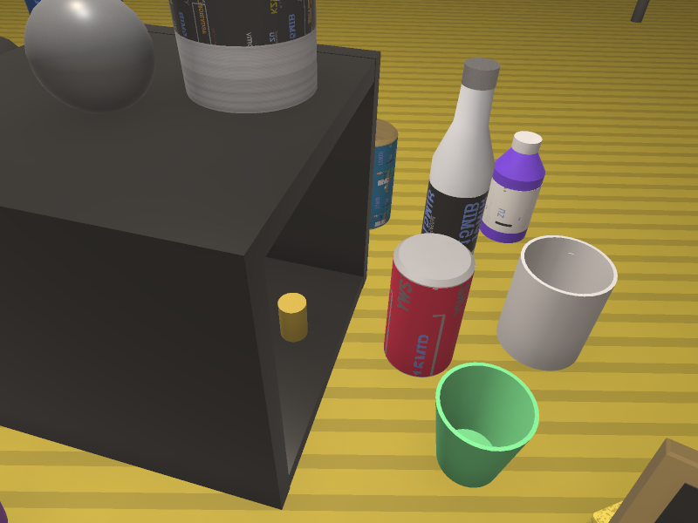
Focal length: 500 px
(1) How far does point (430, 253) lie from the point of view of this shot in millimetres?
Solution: 406 millimetres.
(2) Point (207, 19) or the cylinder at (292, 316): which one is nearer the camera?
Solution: Point (207, 19).
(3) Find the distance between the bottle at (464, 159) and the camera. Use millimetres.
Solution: 460 millimetres.
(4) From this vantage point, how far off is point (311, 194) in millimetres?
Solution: 486 millimetres.
